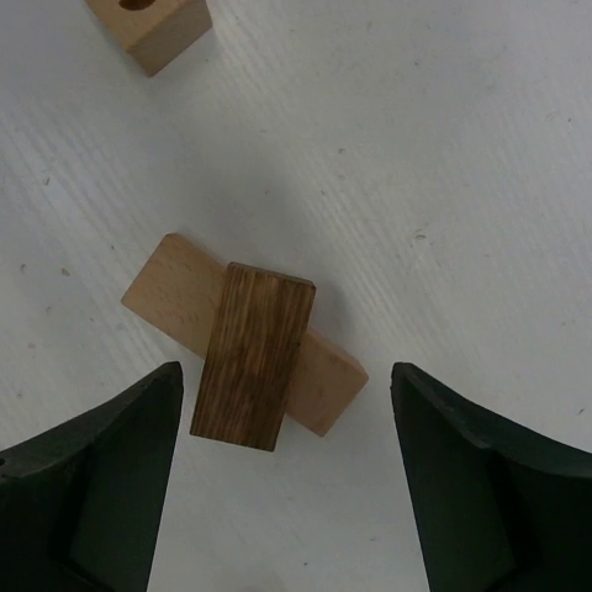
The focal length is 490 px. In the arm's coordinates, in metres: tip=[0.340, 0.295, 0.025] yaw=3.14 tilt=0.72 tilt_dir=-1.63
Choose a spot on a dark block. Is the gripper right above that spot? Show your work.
Dark block: pixel (252, 355)
Where the gripper would land: (288, 351)
Error right in the picture ≈ -0.012 m
Error up in the picture ≈ -0.001 m
Picture right, in the arm's axes = (cos(yaw), sin(yaw)) = (cos(3.14), sin(3.14)) = (-1.000, 0.002)
Picture up, in the arm's axes = (-sin(yaw), cos(yaw)) = (-0.002, -1.000)
Move = error right * picture right + error up * picture up = -0.012 * (-1.000, 0.002) + (-0.001) * (-0.002, -1.000) = (0.012, 0.001) m
New position = tip + move = (0.340, 0.295) + (0.012, 0.001) = (0.352, 0.296) m
Distance to move = sqrt(0.012^2 + 0.001^2) = 0.012 m
Lined up (within 0.02 m)? 0.012 < 0.02, so yes
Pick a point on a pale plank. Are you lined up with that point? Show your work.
Pale plank: pixel (168, 290)
Where the gripper would land: (288, 351)
Error right in the picture ≈ -0.041 m
Error up in the picture ≈ 0.019 m
Picture right, in the arm's axes = (cos(yaw), sin(yaw)) = (cos(3.14), sin(3.14)) = (-1.000, 0.002)
Picture up, in the arm's axes = (-sin(yaw), cos(yaw)) = (-0.002, -1.000)
Move = error right * picture right + error up * picture up = -0.041 * (-1.000, 0.002) + 0.019 * (-0.002, -1.000) = (0.041, -0.019) m
New position = tip + move = (0.340, 0.295) + (0.041, -0.019) = (0.381, 0.276) m
Distance to move = sqrt(0.041^2 + (-0.019)^2) = 0.045 m
Lined up (within 0.02 m)? 0.045 >= 0.02, so no
